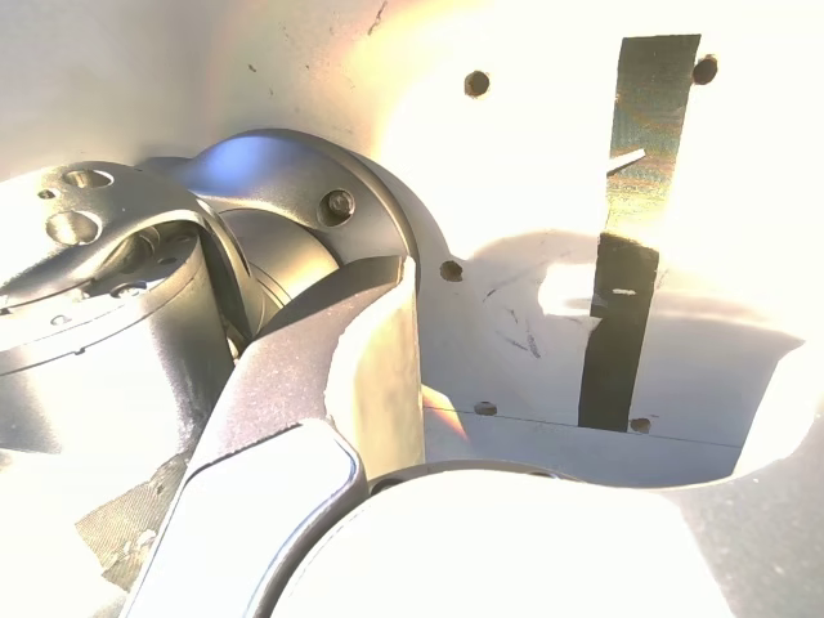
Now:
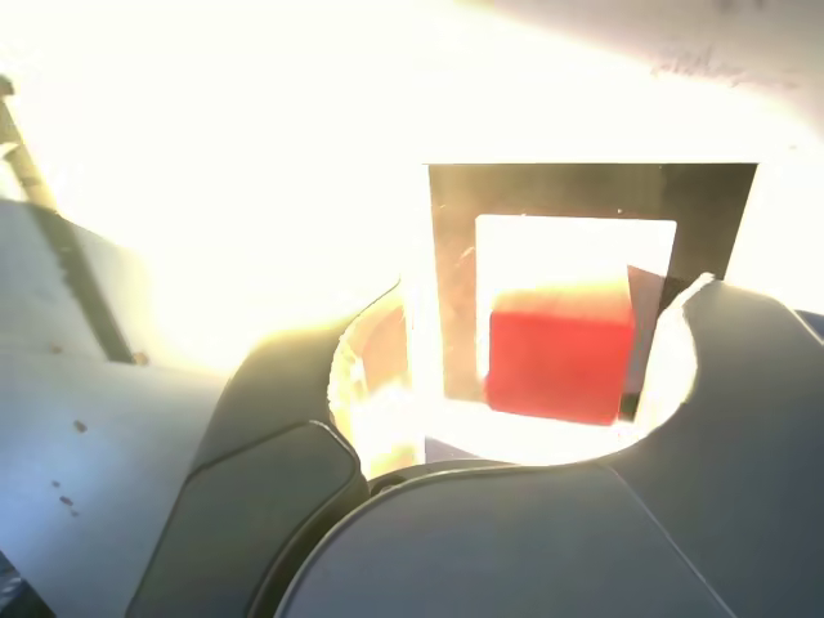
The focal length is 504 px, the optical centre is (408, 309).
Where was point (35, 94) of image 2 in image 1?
[746, 90]
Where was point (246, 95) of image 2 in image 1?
out of view
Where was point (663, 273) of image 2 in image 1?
out of view
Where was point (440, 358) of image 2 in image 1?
out of view
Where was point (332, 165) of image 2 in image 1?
out of view
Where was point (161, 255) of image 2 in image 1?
[798, 304]
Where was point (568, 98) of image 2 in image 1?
out of view
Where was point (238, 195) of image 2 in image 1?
out of view
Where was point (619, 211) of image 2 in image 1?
out of view
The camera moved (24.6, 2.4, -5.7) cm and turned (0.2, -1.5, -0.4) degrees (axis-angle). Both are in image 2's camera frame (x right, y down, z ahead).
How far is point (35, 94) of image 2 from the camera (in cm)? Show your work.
Match in image 1: (746, 90)
Lens distortion: small
Without the rotation = (746, 90) rotated by (-0.2, 1.5, 0.4) degrees = (766, 91)
Parallax in x = 766 - 35 = 731 px
Pixels from centre = 766 - 408 = 358 px
Depth = (focal length * move right - pixels from centre * move ahead) / parallax = (504 * 24.6 - 358 * (-5.7)) / 731 = (12398.4 - (-2040.6)) / 731 = 14439 / 731 = 19.8 cm
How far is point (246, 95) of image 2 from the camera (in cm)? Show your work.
Match in image 1: out of view, so can't triangulate
Estimated depth ~ 17.1 cm
